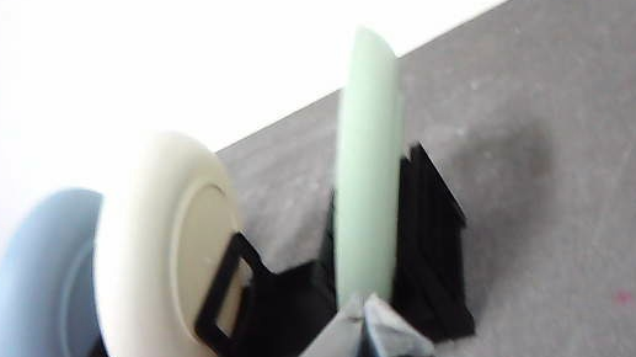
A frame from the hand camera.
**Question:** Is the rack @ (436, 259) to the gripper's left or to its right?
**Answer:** right

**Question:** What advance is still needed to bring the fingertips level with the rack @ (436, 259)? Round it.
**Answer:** approx. 0.19 metres

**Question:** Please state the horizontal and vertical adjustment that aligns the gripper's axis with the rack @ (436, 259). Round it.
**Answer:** 0.04 metres right; 0.08 metres down

